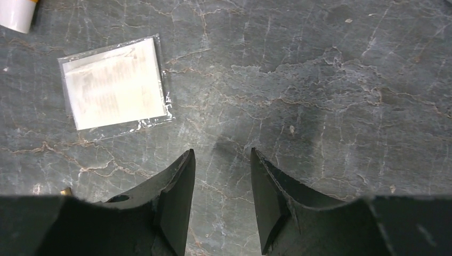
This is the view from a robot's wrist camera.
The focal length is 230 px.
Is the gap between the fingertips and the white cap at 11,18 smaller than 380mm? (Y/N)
Y
